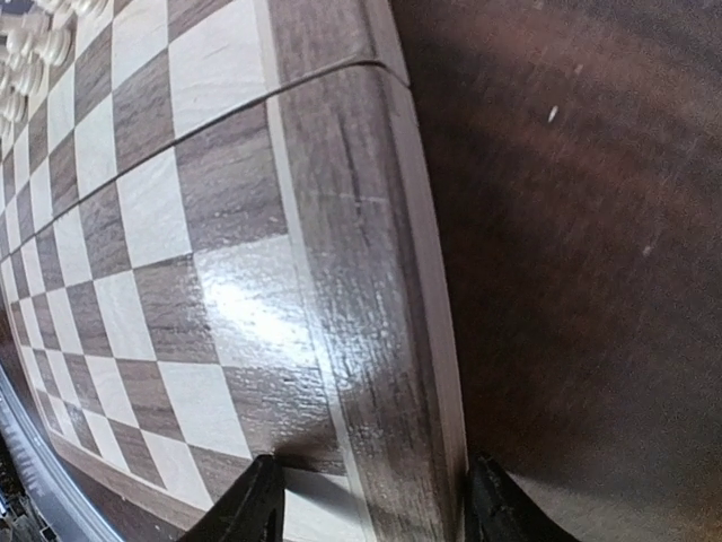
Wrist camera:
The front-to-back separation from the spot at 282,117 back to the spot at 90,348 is 2.7 inches.
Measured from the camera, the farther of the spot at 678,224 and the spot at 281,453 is the spot at 281,453.
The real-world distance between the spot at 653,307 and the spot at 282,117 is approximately 3.6 inches.
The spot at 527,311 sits 3.3 inches from the camera.
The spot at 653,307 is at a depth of 2.8 inches.
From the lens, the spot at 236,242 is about 3.3 inches away.
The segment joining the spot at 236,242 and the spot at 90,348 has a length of 4.7 inches.
